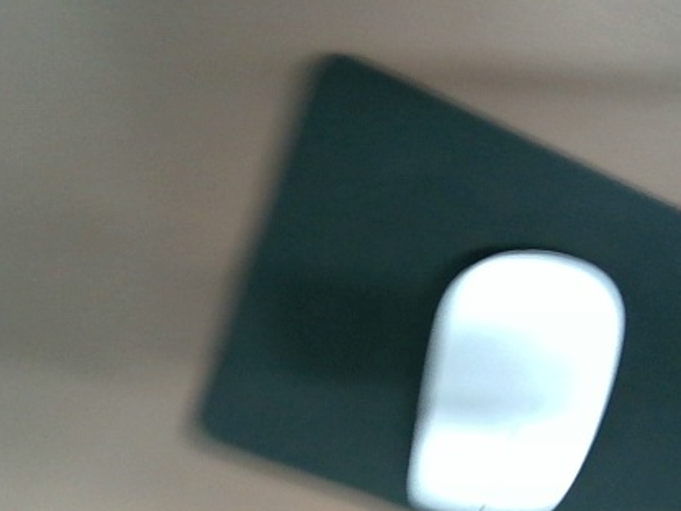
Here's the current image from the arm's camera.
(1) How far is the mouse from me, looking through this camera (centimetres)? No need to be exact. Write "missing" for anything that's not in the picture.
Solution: 21 cm.
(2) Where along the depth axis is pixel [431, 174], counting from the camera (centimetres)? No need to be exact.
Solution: 20 cm.
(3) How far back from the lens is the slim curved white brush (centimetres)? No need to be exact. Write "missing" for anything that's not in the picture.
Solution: missing
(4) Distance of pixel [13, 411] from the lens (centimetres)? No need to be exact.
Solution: 27 cm.
